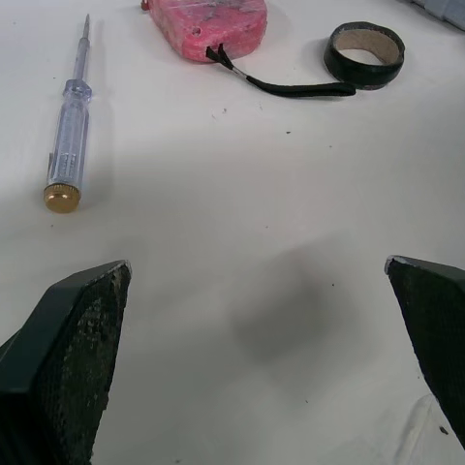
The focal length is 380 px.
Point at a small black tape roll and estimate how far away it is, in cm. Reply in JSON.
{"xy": [371, 38], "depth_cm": 20.1}
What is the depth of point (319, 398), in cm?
11.4
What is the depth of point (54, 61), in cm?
18.4
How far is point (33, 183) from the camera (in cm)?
14.7
